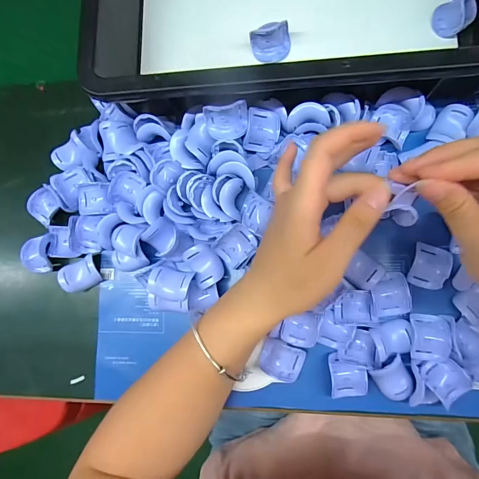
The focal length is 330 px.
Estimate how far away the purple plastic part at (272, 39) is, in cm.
31.8
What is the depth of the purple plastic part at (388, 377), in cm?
27.8
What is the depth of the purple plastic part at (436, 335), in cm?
27.4
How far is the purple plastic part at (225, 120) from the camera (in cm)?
28.7
